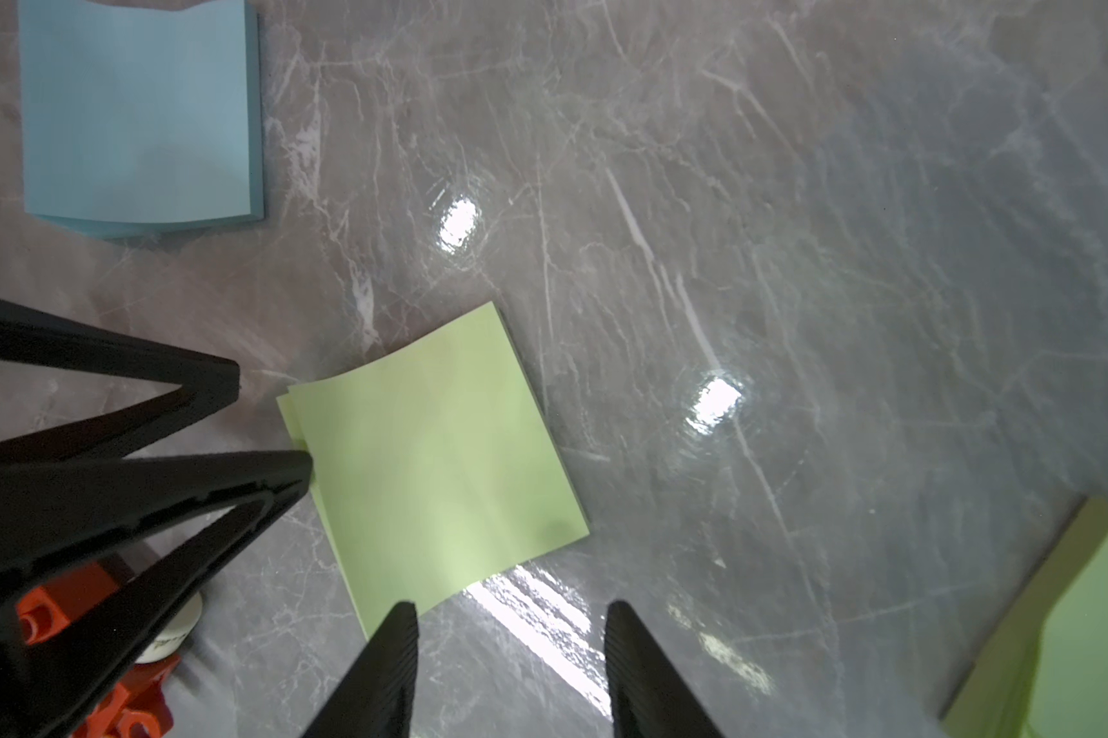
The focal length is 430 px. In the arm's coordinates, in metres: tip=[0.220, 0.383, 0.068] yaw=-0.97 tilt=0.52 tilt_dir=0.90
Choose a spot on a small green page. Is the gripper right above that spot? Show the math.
Small green page: pixel (442, 490)
Going straight down, the gripper lands at: (540, 545)
Error right in the image ~ -0.033 m
Error up in the image ~ 0.017 m
Image right, in the arm's axes = (cos(yaw), sin(yaw)) = (cos(-0.97), sin(-0.97)) = (0.565, -0.825)
Image up, in the arm's axes = (-sin(yaw), cos(yaw)) = (0.825, 0.565)
Move = error right * image right + error up * image up = -0.033 * (0.565, -0.825) + 0.017 * (0.825, 0.565) = (-0.005, 0.037) m
Target = tip + move = (0.220, 0.383) + (-0.005, 0.037) = (0.215, 0.420) m
Length of the move = sqrt((-0.005)**2 + 0.037**2) = 0.037 m
Lined up (within 0.02 m)? 0.037 >= 0.02, so no
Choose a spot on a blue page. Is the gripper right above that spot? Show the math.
Blue page: pixel (140, 82)
Going straight down, the gripper lands at: (540, 545)
Error right in the image ~ -0.151 m
Error up in the image ~ 0.156 m
Image right, in the arm's axes = (cos(yaw), sin(yaw)) = (cos(-0.97), sin(-0.97)) = (0.565, -0.825)
Image up, in the arm's axes = (-sin(yaw), cos(yaw)) = (0.825, 0.565)
Move = error right * image right + error up * image up = -0.151 * (0.565, -0.825) + 0.156 * (0.825, 0.565) = (0.043, 0.213) m
Target = tip + move = (0.220, 0.383) + (0.043, 0.213) = (0.263, 0.596) m
Length of the move = sqrt(0.043**2 + 0.213**2) = 0.217 m
Lined up (within 0.02 m)? 0.217 >= 0.02, so no
